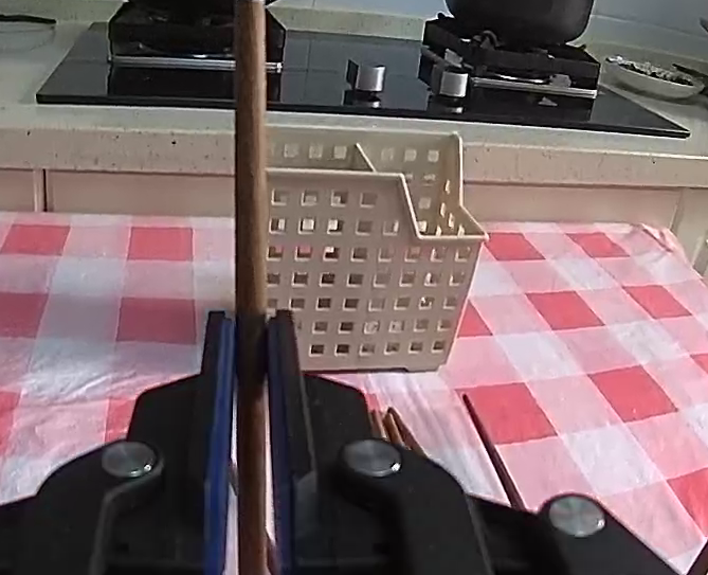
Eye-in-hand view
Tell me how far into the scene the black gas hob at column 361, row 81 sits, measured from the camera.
67.8cm
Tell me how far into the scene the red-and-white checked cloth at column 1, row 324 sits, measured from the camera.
41.9cm
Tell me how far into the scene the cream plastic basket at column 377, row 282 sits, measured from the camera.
40.8cm
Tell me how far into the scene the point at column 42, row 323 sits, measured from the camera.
43.3cm
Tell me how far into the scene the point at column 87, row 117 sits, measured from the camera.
54.2cm
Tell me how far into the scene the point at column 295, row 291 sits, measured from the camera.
39.7cm
